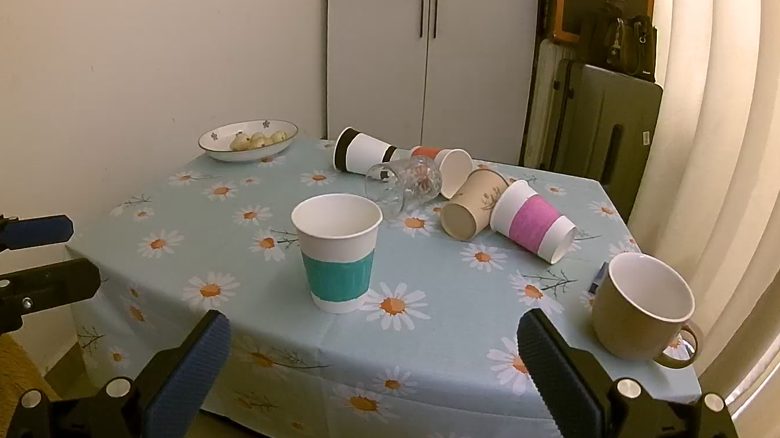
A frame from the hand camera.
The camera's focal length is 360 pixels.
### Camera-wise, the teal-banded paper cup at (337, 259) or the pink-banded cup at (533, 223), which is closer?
teal-banded paper cup

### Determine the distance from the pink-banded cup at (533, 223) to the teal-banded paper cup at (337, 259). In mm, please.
233

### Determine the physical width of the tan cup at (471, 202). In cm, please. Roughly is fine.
5

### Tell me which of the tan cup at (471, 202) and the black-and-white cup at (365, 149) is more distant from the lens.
black-and-white cup

